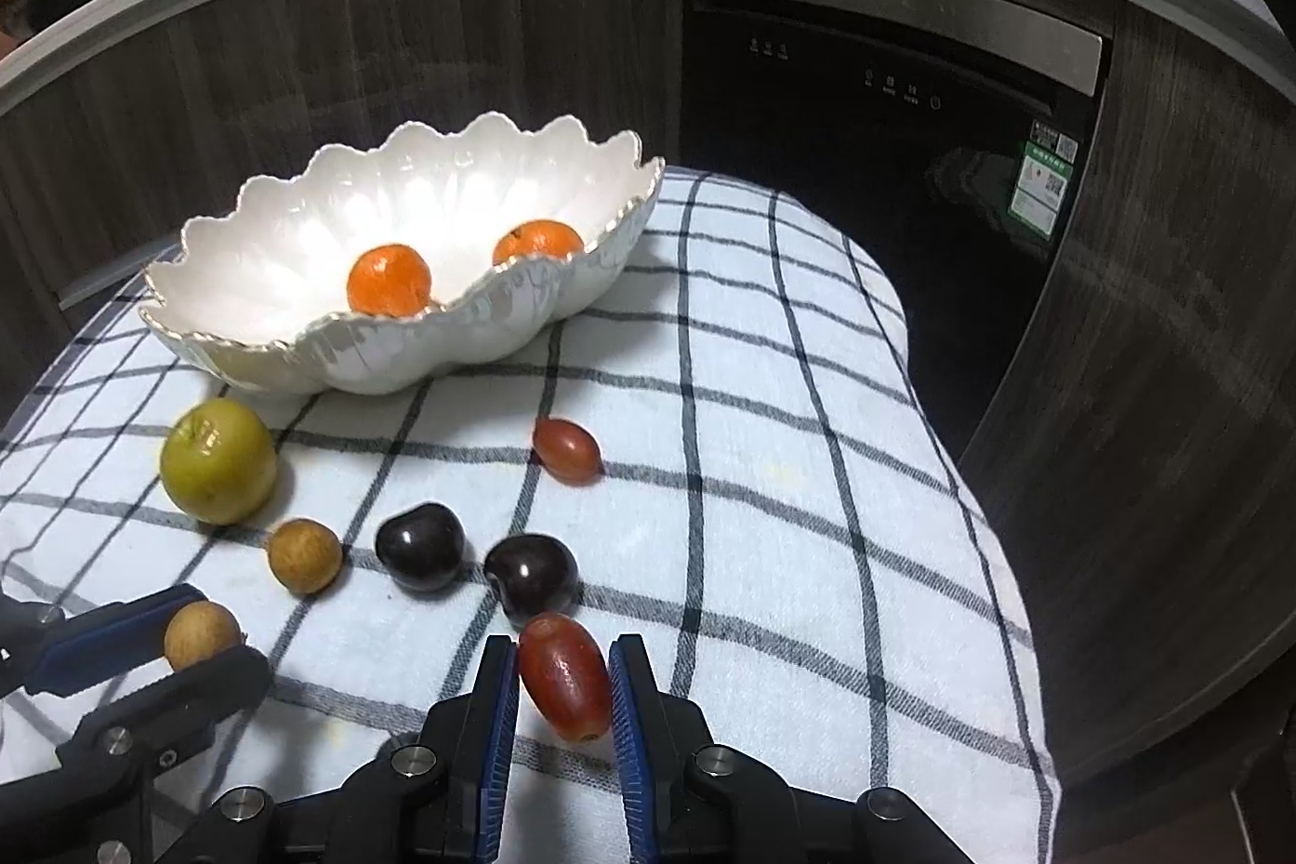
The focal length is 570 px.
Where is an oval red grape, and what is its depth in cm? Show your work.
Position in the image: (562, 664)
Edges: (543, 614), (586, 741)
Span in pixels = sqrt((586 - 543)**2 + (741 - 614)**2) = 134 px
Real span ~ 2.9 cm
Distance from the camera = focal length * real span / span in pixels = 570 * 2.9 / 134 = 12.3 cm
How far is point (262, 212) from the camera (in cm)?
31.3
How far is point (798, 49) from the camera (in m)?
0.42
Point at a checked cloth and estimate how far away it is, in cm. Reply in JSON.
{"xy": [778, 522], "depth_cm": 18.4}
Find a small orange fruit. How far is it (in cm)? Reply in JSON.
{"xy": [391, 278], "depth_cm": 23.7}
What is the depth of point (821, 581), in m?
0.17
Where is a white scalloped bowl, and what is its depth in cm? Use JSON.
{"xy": [252, 303], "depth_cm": 29.3}
